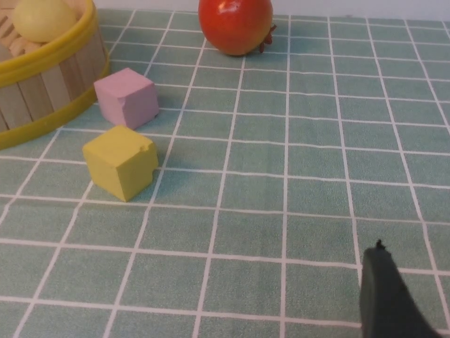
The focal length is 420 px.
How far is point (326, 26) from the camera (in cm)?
52.6
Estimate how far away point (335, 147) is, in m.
0.361
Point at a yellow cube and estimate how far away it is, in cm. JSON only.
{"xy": [120, 153], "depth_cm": 29.5}
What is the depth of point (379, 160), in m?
0.350
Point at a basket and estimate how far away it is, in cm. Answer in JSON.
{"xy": [20, 96], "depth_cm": 33.1}
